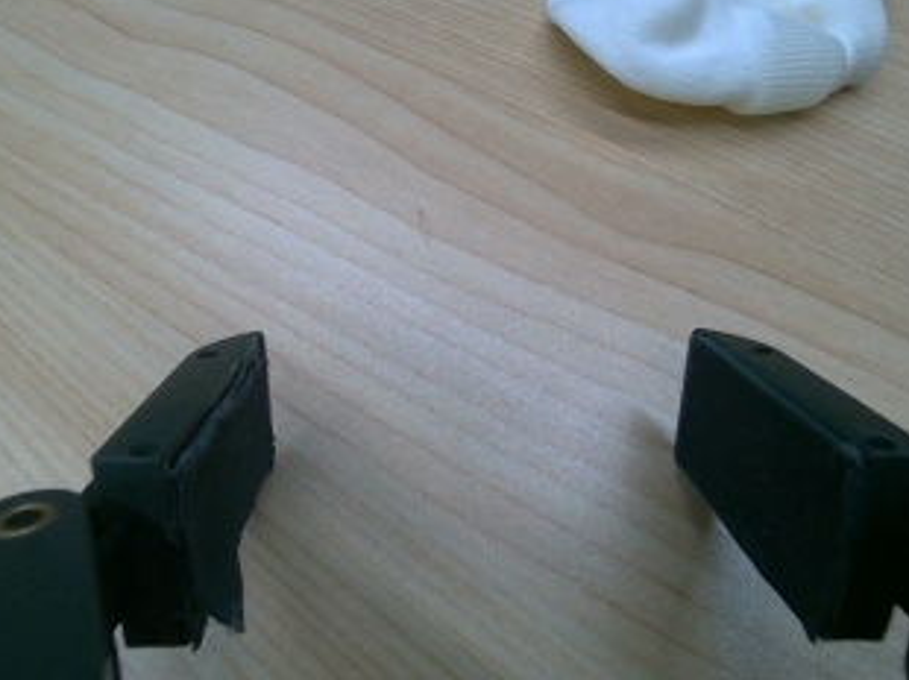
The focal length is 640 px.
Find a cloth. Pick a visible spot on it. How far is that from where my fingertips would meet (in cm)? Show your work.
Where the fingertips would meet: at (471, 365), depth ~ 11.2 cm
Cloth: at (743, 42), depth ~ 13.5 cm
Ahead = object depth - fingertip depth = 13.5 - 11.2 = 2.3 cm
Right of the fingertips ~ 6.0 cm
Down from the fingertips ~ -6.7 cm
Distance = sqrt(ahead**2 + right**2 + down**2) = sqrt(2.3**2 + 6.0**2 + (-6.7)**2) = 9.3 cm
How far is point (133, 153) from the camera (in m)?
0.143
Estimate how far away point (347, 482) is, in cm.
10.5
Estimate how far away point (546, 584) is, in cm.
9.7
